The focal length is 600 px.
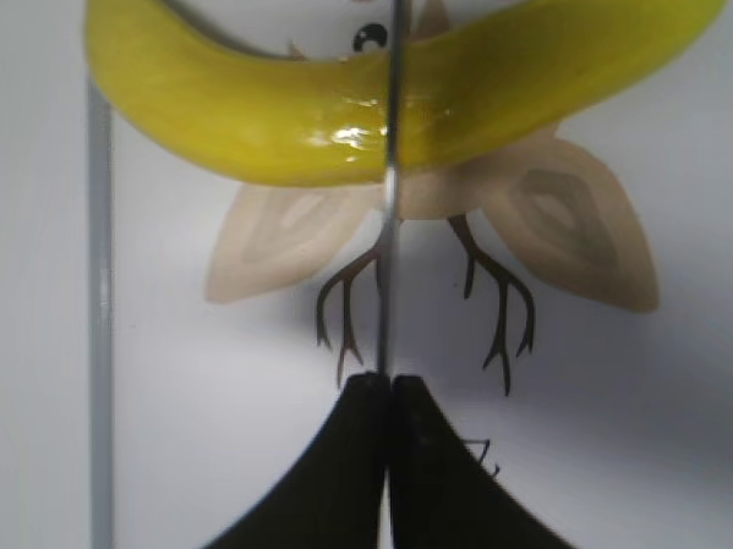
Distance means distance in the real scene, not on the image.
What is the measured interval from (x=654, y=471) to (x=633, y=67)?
0.12m

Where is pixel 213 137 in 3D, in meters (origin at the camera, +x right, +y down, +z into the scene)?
(-0.040, -0.036, 0.157)

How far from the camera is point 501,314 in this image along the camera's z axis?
0.19 meters

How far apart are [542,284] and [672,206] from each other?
0.04 metres

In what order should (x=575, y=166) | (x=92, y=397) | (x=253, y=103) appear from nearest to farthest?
(x=253, y=103) → (x=575, y=166) → (x=92, y=397)

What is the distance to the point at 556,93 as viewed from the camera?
15.0 cm

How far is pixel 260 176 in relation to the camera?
0.16 meters

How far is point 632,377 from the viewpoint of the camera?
0.19m

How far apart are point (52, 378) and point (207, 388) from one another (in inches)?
2.21

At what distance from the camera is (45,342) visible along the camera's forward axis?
20.8 cm

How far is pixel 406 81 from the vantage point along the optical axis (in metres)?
0.15

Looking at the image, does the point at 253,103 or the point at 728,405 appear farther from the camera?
the point at 728,405

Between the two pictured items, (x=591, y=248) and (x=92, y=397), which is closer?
(x=591, y=248)

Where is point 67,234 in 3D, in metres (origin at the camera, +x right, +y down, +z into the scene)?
(-0.099, -0.013, 0.202)

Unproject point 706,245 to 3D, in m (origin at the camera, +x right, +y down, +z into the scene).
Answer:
(0.102, -0.009, 0.181)

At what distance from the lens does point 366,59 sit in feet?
0.52

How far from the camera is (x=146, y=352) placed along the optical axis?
199mm

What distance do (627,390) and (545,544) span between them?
13.6cm

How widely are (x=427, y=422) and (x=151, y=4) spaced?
137 millimetres

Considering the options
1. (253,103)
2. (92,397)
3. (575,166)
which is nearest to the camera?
(253,103)

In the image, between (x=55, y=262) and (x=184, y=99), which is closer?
(x=184, y=99)

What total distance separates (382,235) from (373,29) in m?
0.06

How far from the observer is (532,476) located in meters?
0.19
